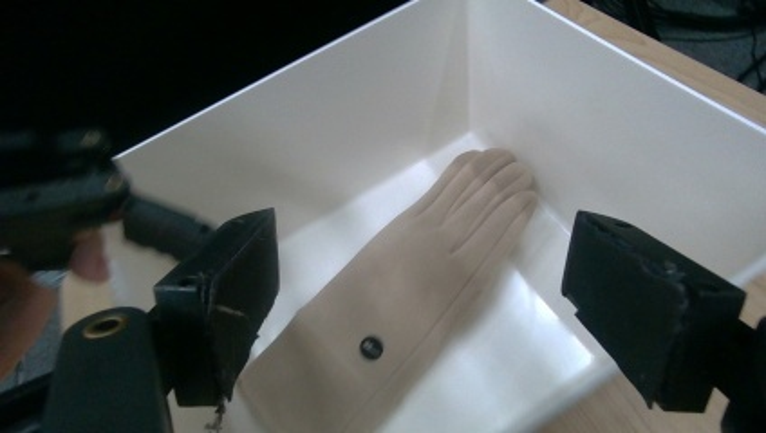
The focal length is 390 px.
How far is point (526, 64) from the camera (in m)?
0.234
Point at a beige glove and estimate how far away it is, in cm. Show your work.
Pixel: (333, 374)
Edges: (355, 260), (446, 342)
Span in pixels = √((446 − 355)² + (342 − 260)²) = 122 px
Real span ≈ 8.1 cm
Depth = focal length × real span / span in pixels = 390 × 8.1 / 122 = 25.9 cm
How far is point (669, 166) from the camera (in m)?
0.180
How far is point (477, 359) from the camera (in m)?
0.251
